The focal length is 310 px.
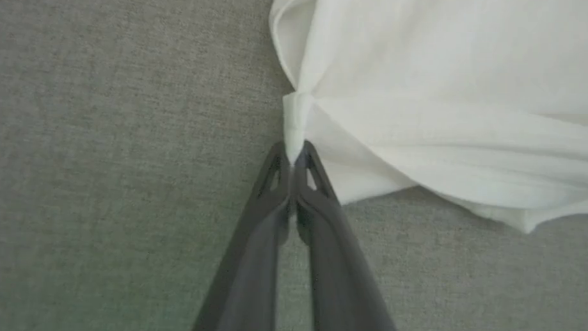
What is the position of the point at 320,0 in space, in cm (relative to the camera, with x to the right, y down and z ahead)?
(1.2, -7.8, 14.1)

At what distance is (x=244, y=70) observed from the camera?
13.9cm

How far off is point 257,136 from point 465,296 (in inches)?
4.74

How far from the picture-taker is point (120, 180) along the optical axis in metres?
0.118

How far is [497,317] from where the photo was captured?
6.15 inches

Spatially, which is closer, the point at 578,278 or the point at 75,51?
the point at 75,51

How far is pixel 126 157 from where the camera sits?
120 millimetres

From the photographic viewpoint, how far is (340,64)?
0.480 ft

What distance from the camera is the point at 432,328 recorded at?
0.145 metres

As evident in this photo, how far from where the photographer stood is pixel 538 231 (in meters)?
0.170

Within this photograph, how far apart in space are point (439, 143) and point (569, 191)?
8.4 centimetres

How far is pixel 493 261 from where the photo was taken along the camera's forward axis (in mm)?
160

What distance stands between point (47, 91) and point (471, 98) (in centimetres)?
19.0

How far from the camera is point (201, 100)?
5.16 inches

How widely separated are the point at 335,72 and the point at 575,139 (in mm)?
128

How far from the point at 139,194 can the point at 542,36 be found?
222 millimetres

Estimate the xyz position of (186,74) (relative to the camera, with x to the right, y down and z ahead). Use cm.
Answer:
(-4.6, -3.9, 13.1)

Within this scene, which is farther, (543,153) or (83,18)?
(543,153)

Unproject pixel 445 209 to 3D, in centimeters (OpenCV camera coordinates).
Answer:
(7.3, 2.0, 15.7)

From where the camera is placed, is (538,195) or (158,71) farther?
(538,195)

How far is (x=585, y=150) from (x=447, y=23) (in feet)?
0.313
